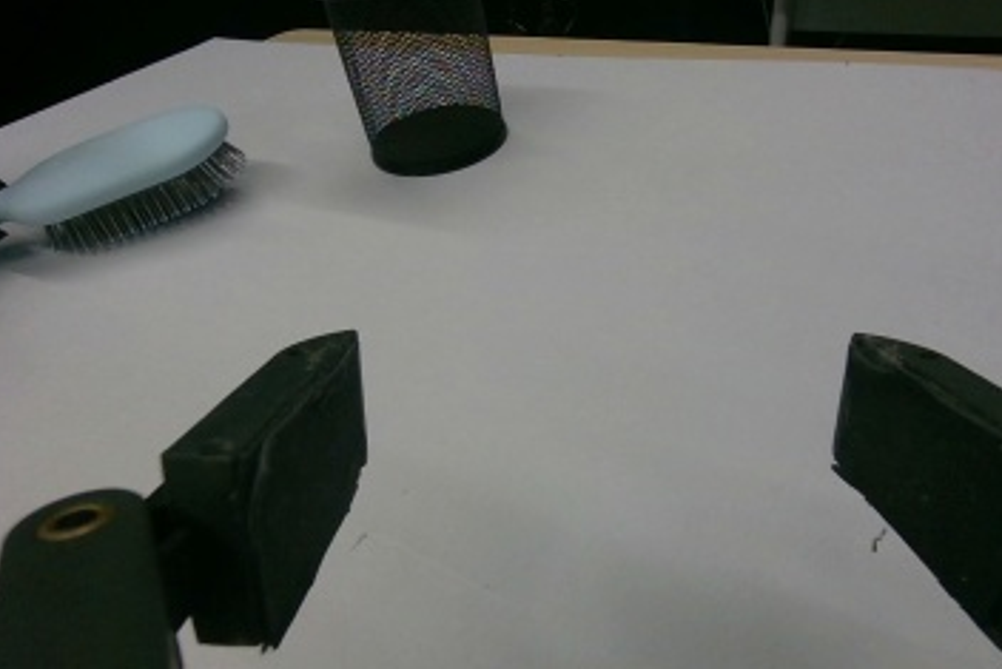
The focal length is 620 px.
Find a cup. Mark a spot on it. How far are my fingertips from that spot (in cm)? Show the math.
Where the fingertips would meet: pixel (594, 362), depth ≈ 11.2 cm
Cup: pixel (411, 29), depth ≈ 29.7 cm
Ahead = object depth − fingertip depth = 29.7 − 11.2 = 18.5 cm
Right of the fingertips ≈ -7.3 cm
Down from the fingertips ≈ -14.9 cm
Straight-line distance = √(ahead² + right² + down²) = √(18.5² + (-7.3)² + (-14.9)²) = 24.9 cm
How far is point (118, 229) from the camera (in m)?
0.33
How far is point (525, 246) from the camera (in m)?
0.28
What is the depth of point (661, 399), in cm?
20.7
